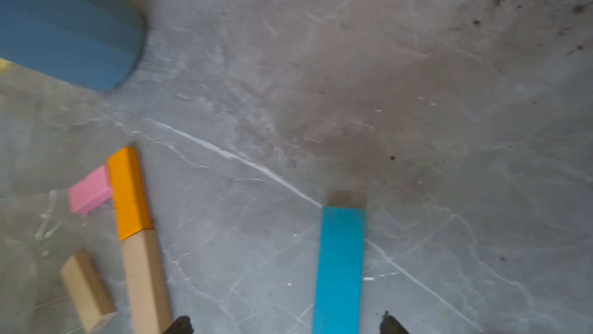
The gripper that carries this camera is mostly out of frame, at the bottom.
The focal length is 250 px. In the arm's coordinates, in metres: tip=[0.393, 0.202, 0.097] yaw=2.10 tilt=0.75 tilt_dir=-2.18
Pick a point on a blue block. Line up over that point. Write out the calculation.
Blue block: at (339, 277)
Going straight down, the gripper lands at: (323, 294)
Gap right in the image ≈ 0.011 m
Gap up in the image ≈ 0.011 m
Image right, in the arm's axes = (cos(yaw), sin(yaw)) = (cos(2.10), sin(2.10)) = (-0.505, 0.863)
Image up, in the arm's axes = (-sin(yaw), cos(yaw)) = (-0.863, -0.505)
Move = gap right * image right + gap up * image up = 0.011 * (-0.505, 0.863) + 0.011 * (-0.863, -0.505) = (-0.015, 0.004) m
New position = tip + move = (0.393, 0.202) + (-0.015, 0.004) = (0.378, 0.206) m
Length of the move = sqrt((-0.015)^2 + 0.004^2) = 0.016 m
Lined up before the move (within 0.02 m)? 0.016 < 0.02, so yes
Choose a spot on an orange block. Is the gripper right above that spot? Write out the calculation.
Orange block: at (123, 163)
Going straight down, the gripper lands at: (323, 294)
Gap right in the image ≈ -0.206 m
Gap up in the image ≈ 0.105 m
Image right, in the arm's axes = (cos(yaw), sin(yaw)) = (cos(2.10), sin(2.10)) = (-0.505, 0.863)
Image up, in the arm's axes = (-sin(yaw), cos(yaw)) = (-0.863, -0.505)
Move = gap right * image right + gap up * image up = -0.206 * (-0.505, 0.863) + 0.105 * (-0.863, -0.505) = (0.013, -0.231) m
New position = tip + move = (0.393, 0.202) + (0.013, -0.231) = (0.406, -0.029) m
Length of the move = sqrt(0.013^2 + (-0.231)^2) = 0.231 m
Lined up (within 0.02 m)? 0.231 >= 0.02, so no
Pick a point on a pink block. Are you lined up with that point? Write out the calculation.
Pink block: at (91, 190)
Going straight down, the gripper lands at: (323, 294)
Gap right in the image ≈ -0.255 m
Gap up in the image ≈ 0.082 m
Image right, in the arm's axes = (cos(yaw), sin(yaw)) = (cos(2.10), sin(2.10)) = (-0.505, 0.863)
Image up, in the arm's axes = (-sin(yaw), cos(yaw)) = (-0.863, -0.505)
Move = gap right * image right + gap up * image up = -0.255 * (-0.505, 0.863) + 0.082 * (-0.863, -0.505) = (0.058, -0.261) m
New position = tip + move = (0.393, 0.202) + (0.058, -0.261) = (0.451, -0.059) m
Length of the move = sqrt(0.058^2 + (-0.261)^2) = 0.267 m
Lined up (within 0.02 m)? 0.267 >= 0.02, so no
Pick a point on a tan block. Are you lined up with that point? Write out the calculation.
Tan block: at (89, 295)
Going straight down, the gripper lands at: (323, 294)
Gap right in the image ≈ -0.239 m
Gap up in the image ≈ -0.019 m
Image right, in the arm's axes = (cos(yaw), sin(yaw)) = (cos(2.10), sin(2.10)) = (-0.505, 0.863)
Image up, in the arm's axes = (-sin(yaw), cos(yaw)) = (-0.863, -0.505)
Move = gap right * image right + gap up * image up = -0.239 * (-0.505, 0.863) + (-0.019) * (-0.863, -0.505) = (0.137, -0.197) m
New position = tip + move = (0.393, 0.202) + (0.137, -0.197) = (0.530, 0.005) m
Length of the move = sqrt(0.137^2 + (-0.197)^2) = 0.240 m
Lined up (within 0.02 m)? 0.240 >= 0.02, so no
